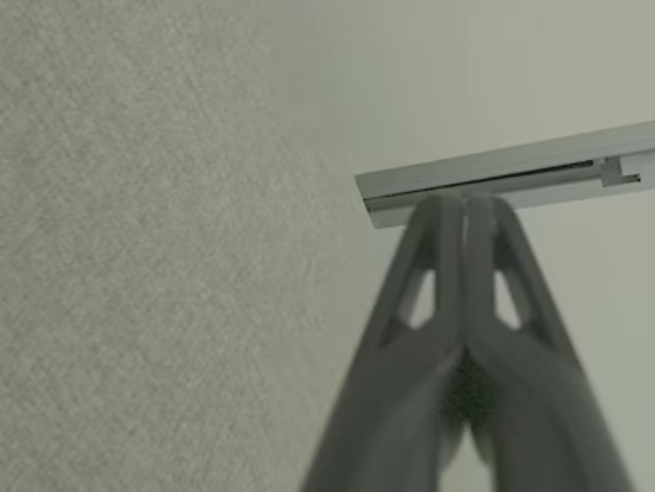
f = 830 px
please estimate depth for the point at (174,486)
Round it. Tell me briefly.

Depth: 24 centimeters.

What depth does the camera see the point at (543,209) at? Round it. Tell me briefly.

About 75 centimeters.

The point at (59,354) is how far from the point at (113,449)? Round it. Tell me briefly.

3 centimeters

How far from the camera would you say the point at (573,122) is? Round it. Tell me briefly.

Looks like 69 centimeters.

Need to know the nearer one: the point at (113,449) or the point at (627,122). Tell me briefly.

Pretty sure it's the point at (113,449).

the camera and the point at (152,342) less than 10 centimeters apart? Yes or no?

no

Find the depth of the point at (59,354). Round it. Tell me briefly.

Close to 21 centimeters.

